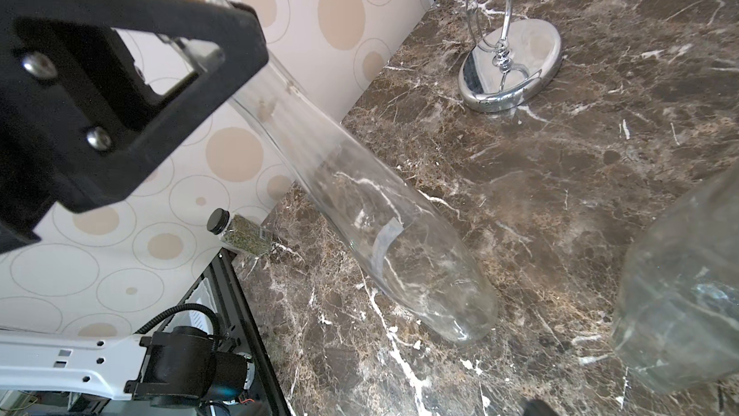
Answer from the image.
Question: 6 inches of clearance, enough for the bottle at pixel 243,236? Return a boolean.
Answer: true

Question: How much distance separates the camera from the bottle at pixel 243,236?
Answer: I'd estimate 21.3 inches.

